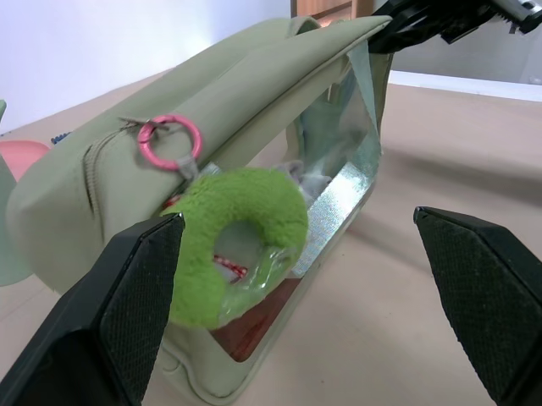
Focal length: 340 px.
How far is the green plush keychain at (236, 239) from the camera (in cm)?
13.8
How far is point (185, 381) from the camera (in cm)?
17.2
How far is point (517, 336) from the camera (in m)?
0.062
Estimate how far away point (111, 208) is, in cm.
12.7
